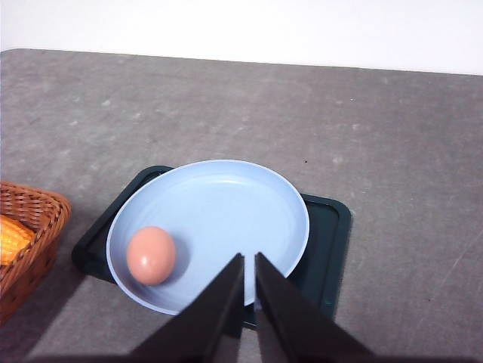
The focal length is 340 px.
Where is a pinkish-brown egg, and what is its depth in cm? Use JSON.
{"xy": [152, 251], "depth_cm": 30.3}
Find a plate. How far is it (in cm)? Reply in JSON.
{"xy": [222, 208], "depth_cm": 38.4}
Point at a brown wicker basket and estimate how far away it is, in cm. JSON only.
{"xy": [44, 211], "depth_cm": 34.2}
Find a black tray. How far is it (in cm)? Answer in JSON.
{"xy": [318, 274], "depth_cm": 32.1}
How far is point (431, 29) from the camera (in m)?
0.567
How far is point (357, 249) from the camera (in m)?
0.343
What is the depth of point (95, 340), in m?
0.292
